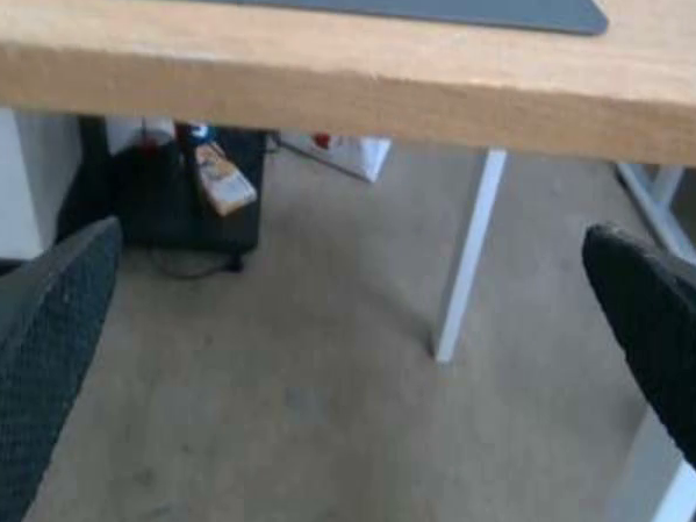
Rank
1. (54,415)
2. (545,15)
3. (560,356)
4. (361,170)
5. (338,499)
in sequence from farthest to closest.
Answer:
1. (361,170)
2. (560,356)
3. (338,499)
4. (545,15)
5. (54,415)

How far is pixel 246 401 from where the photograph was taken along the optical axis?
1.012 m

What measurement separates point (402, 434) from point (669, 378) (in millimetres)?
940

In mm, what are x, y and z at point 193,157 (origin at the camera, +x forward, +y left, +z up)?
(1162, 328, 163)

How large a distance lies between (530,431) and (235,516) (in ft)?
1.759

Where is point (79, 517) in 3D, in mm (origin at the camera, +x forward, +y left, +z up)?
(843, 410, -294)

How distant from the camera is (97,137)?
1091 mm

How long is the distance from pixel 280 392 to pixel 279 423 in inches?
2.10

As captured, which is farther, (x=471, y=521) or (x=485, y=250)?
(x=485, y=250)

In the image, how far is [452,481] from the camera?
0.972 meters

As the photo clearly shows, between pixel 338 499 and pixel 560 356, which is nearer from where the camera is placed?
pixel 338 499

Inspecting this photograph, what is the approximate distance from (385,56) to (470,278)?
856 mm

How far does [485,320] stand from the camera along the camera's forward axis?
1221 millimetres

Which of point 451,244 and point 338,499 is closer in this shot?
point 338,499

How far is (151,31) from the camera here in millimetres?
202

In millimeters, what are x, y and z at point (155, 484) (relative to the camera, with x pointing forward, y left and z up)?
(896, 310, -268)

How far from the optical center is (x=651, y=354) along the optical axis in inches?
4.22

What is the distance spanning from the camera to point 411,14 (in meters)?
0.231

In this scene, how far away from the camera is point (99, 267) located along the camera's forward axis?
0.327ft

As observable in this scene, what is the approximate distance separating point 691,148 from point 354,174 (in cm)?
128.6

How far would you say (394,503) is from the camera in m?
0.934

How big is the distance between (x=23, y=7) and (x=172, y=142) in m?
1.180

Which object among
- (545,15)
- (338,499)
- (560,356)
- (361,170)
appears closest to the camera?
(545,15)
